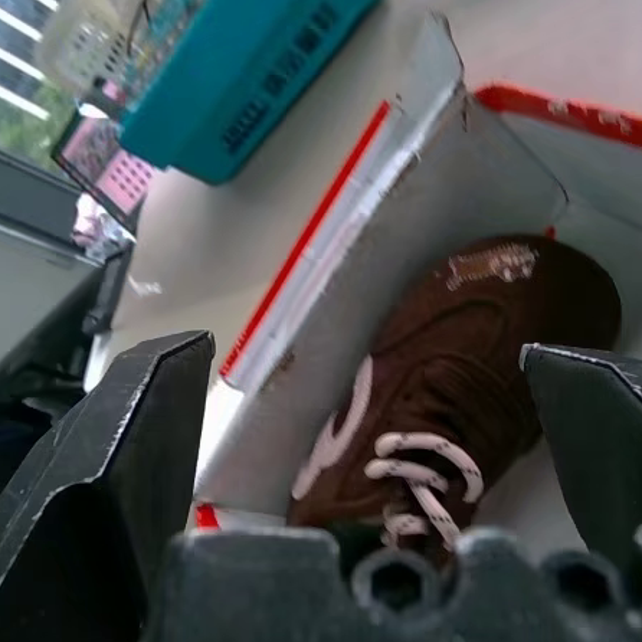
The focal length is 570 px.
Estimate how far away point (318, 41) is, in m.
0.366
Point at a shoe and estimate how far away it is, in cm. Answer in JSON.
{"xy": [436, 421], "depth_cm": 16.0}
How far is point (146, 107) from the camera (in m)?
0.368
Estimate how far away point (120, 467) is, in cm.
6.1
